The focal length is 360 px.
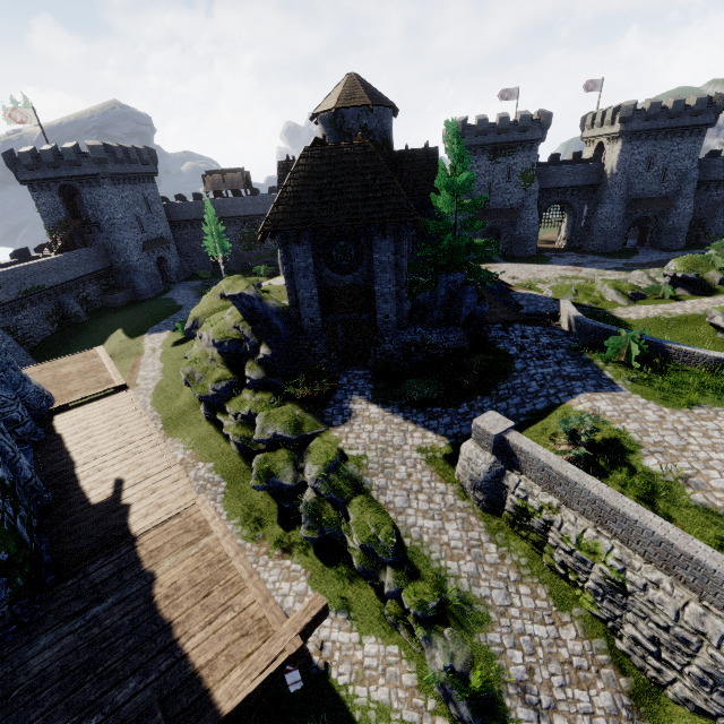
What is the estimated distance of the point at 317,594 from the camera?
617 cm

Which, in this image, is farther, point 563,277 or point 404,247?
point 563,277

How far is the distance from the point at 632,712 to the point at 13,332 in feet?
156

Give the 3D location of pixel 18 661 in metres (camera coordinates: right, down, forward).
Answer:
(-5.35, 4.67, 5.64)

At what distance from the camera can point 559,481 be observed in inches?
412

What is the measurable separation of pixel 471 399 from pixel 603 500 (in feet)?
22.5

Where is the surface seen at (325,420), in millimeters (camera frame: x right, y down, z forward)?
(-1669, 2645, 16438)

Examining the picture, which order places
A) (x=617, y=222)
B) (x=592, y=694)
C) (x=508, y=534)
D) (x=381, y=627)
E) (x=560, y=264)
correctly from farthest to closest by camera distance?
(x=617, y=222) > (x=560, y=264) > (x=508, y=534) > (x=381, y=627) > (x=592, y=694)

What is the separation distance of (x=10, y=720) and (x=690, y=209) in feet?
227

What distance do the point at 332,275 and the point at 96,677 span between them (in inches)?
602

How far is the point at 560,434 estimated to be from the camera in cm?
1270

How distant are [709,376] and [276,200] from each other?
19.0 m

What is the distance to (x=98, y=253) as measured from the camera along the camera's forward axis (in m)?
43.3

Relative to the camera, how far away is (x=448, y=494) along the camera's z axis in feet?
43.4

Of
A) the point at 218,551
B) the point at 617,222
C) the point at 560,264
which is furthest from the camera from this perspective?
the point at 617,222

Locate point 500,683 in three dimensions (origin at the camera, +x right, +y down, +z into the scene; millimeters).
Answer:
(3523, 8182, 9203)

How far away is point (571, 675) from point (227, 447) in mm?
15527

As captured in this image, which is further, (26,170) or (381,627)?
(26,170)

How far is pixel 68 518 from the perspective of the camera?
8211mm

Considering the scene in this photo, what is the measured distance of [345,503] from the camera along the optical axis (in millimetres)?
13234

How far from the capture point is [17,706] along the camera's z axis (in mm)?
5141

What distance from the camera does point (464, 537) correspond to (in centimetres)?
1199

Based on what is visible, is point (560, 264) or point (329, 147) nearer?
point (329, 147)
